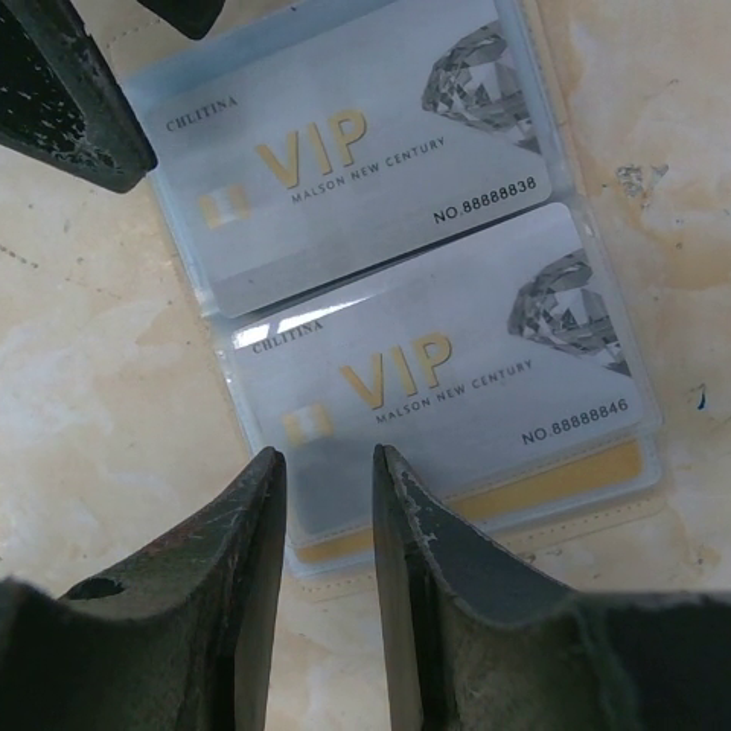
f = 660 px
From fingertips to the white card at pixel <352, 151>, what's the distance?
7.3 centimeters
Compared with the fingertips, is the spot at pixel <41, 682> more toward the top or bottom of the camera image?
bottom
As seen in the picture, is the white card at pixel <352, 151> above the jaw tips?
yes
